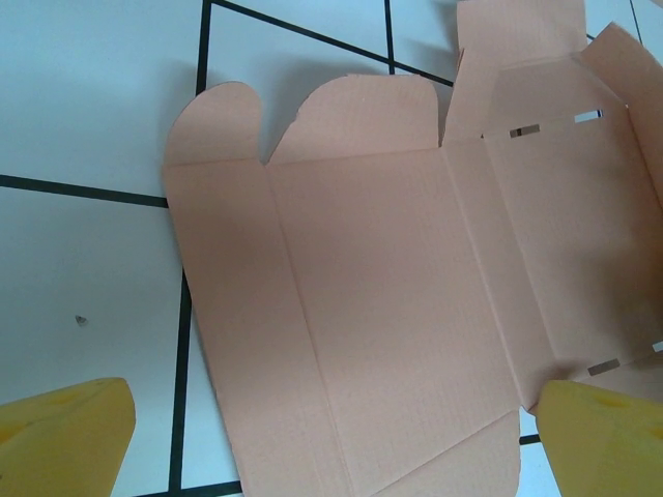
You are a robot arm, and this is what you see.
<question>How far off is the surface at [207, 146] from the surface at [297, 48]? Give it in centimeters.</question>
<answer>approx 7 centimeters</answer>
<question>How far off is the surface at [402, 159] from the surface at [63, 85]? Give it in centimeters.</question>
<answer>approx 15 centimeters</answer>
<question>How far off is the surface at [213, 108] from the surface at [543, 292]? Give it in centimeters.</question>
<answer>approx 20 centimeters</answer>
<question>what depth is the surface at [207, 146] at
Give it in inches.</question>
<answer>The surface at [207, 146] sits about 7 inches away.</answer>
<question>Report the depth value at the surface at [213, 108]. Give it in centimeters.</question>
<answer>17 centimeters or so.</answer>
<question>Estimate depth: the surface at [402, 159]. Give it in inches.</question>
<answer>It's 8 inches away.</answer>
